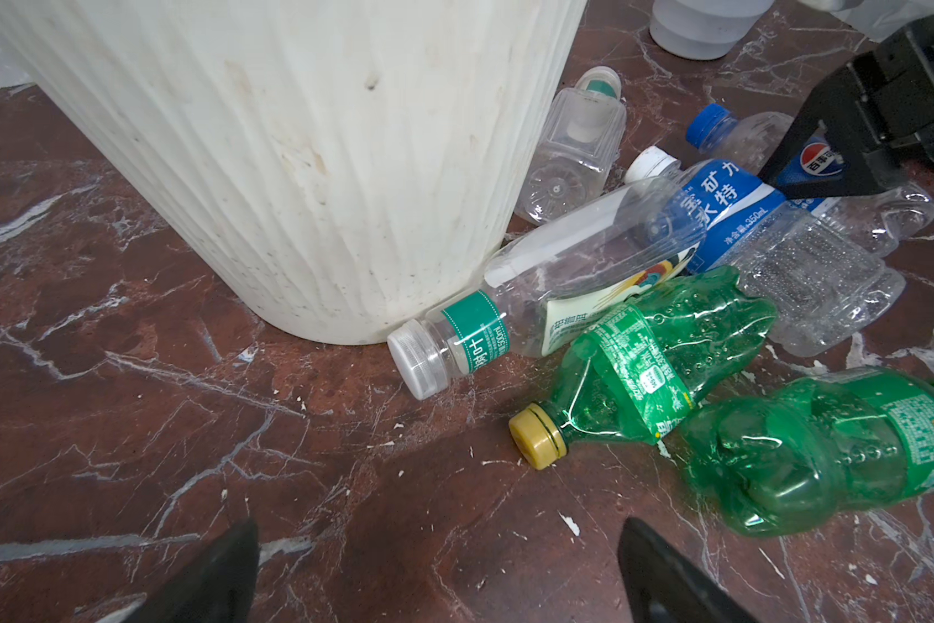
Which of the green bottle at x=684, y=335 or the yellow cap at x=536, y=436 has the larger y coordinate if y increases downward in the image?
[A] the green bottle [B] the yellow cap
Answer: B
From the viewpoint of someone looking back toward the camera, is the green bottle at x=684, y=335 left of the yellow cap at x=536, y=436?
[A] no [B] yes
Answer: B
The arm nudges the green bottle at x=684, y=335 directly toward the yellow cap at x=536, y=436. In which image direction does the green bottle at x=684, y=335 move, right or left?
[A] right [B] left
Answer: B
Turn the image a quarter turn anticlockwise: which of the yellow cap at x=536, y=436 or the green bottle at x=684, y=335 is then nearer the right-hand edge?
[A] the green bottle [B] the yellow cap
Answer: B
